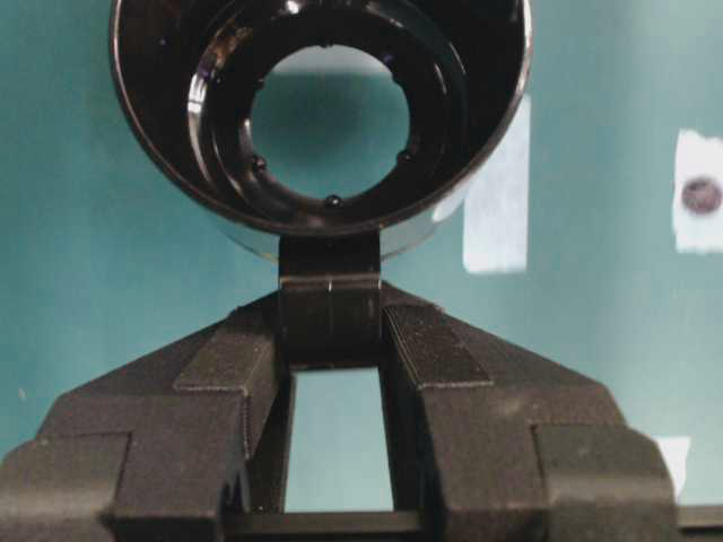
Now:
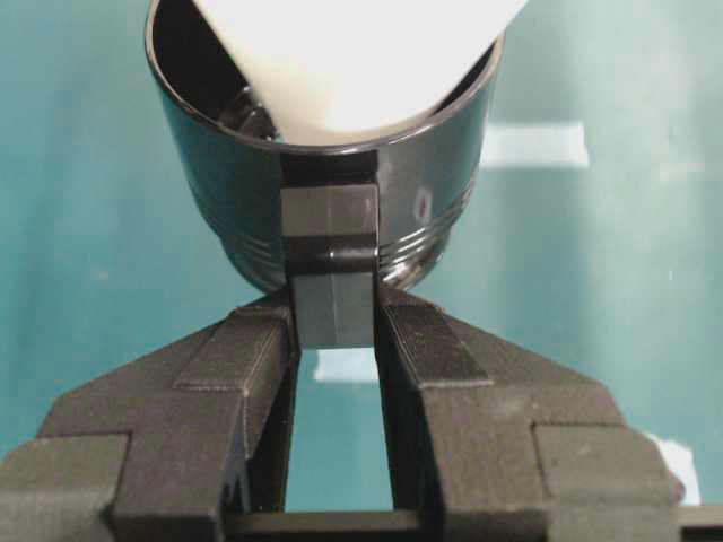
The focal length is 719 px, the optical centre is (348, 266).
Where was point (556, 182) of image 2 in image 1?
out of view
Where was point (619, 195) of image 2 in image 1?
out of view
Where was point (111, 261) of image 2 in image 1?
out of view
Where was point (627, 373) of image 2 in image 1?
[667, 77]
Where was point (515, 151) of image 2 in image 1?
out of view
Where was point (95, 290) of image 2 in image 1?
out of view
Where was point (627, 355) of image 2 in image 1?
[670, 54]
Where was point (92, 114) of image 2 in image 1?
out of view
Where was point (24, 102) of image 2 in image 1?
out of view
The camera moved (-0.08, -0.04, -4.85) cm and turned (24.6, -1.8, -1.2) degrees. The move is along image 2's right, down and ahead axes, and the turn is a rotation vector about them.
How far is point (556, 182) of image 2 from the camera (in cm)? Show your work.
Same point in image 1: out of view, so can't triangulate
Depth ≈ 28.3 cm
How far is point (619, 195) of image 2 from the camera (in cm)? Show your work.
Same point in image 1: out of view, so can't triangulate
Depth ≈ 27.9 cm
